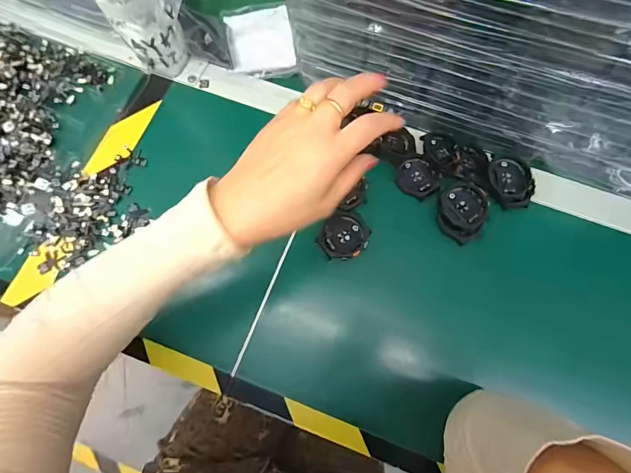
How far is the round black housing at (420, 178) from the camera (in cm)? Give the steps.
Endpoints: (402, 162), (433, 193)
True span ≈ 4.9 cm
Span in the image = √((433 − 402)² + (193 − 162)²) = 44 px
Focal length ≈ 360 px
Distance from the camera = focal length × true span ÷ span in the image = 360 × 4.9 ÷ 44 = 40.1 cm
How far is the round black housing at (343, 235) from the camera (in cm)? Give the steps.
Endpoints: (323, 251), (363, 220)
True span ≈ 5.4 cm
Span in the image = √((363 − 323)² + (251 − 220)²) = 51 px
Distance from the camera = focal length × true span ÷ span in the image = 360 × 5.4 ÷ 51 = 38.1 cm
